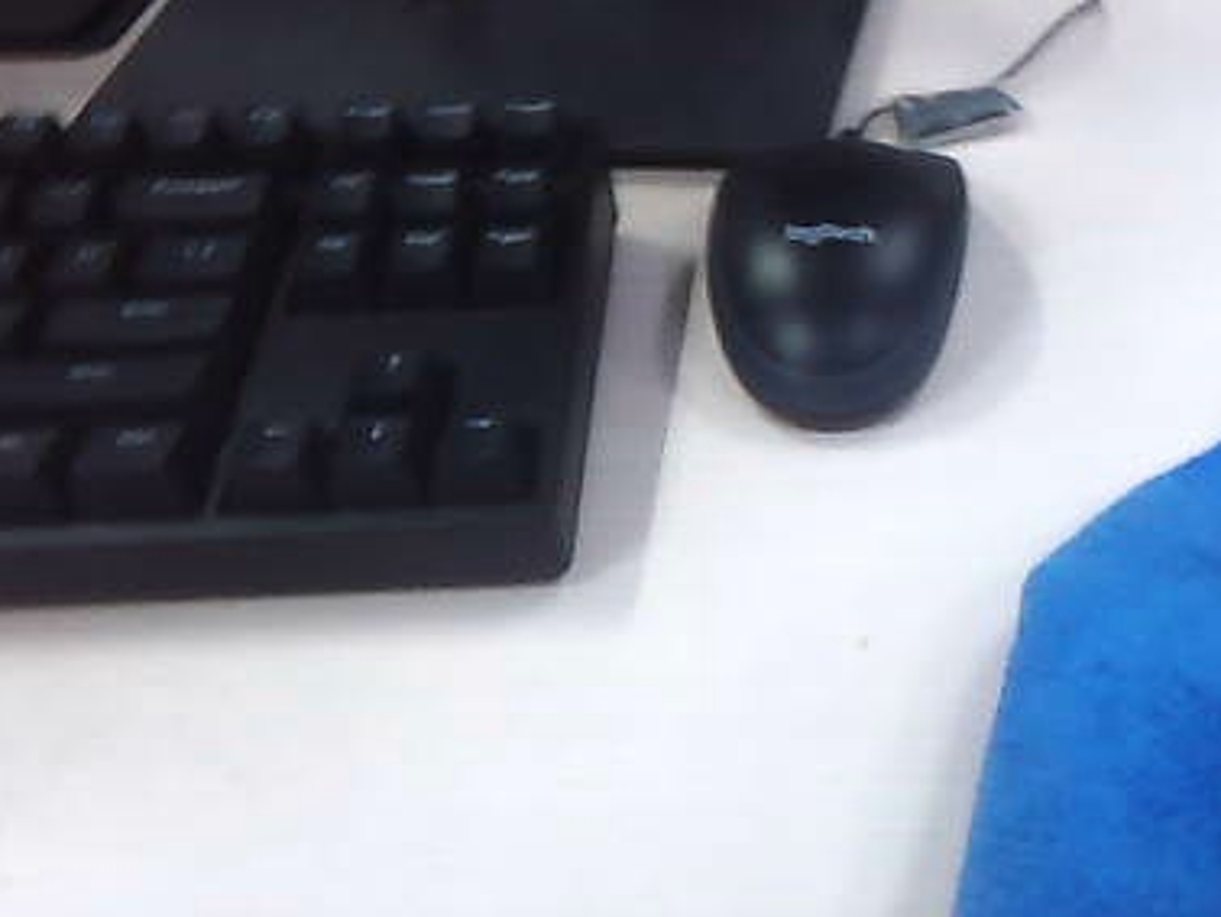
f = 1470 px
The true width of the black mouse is 2.2 inches.
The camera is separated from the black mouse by 12.8 inches.
